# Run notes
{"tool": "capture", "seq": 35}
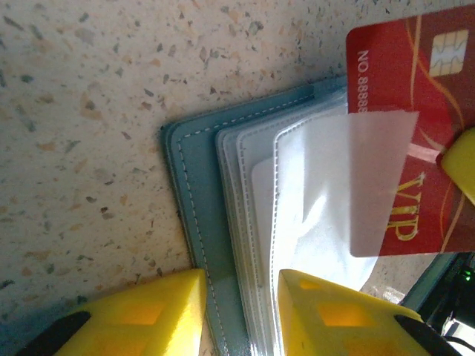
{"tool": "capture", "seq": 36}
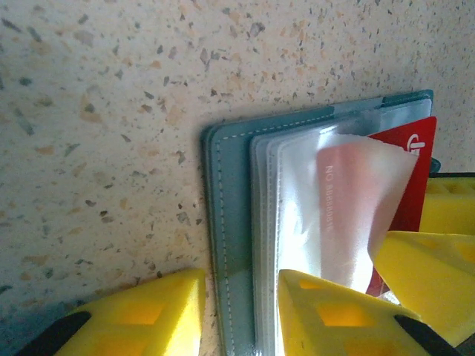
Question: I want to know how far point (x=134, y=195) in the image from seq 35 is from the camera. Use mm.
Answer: 75

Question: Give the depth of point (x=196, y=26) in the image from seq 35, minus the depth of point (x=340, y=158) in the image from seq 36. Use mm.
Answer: -23

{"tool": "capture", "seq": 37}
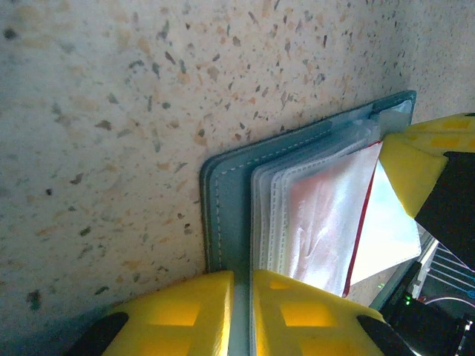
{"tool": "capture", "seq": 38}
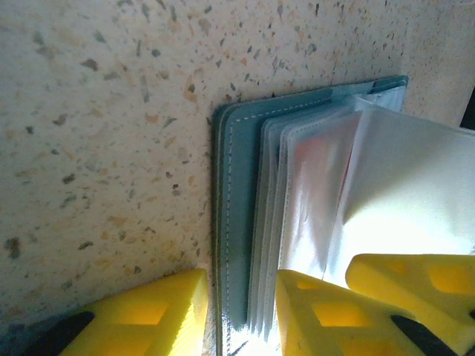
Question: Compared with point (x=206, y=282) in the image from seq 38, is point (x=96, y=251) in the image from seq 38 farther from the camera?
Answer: No

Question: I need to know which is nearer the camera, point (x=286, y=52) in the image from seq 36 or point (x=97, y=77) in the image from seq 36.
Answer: point (x=97, y=77) in the image from seq 36

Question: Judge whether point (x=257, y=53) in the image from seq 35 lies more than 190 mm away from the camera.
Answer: No

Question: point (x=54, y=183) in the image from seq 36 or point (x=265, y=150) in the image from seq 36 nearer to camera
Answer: point (x=54, y=183) in the image from seq 36

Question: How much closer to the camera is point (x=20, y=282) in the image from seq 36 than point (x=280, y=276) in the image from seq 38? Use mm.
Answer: 23

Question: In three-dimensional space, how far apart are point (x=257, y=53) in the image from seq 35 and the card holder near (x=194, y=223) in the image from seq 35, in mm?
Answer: 55

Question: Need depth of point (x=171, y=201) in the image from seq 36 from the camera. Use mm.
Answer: 81

